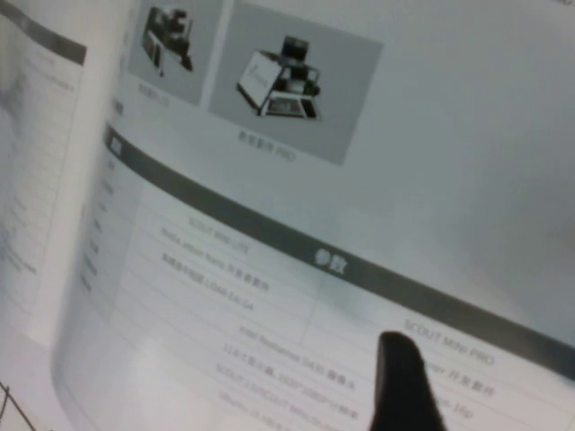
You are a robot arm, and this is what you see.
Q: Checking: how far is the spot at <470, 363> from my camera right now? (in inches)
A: approx. 5.9 inches
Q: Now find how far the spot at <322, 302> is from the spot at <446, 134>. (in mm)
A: approx. 61 millimetres
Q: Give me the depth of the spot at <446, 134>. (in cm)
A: approx. 14.6 centimetres
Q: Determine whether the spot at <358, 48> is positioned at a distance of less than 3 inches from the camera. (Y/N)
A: N
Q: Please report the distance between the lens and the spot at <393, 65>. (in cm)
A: approx. 15.1 centimetres
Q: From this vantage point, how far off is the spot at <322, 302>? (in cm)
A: approx. 16.6 centimetres
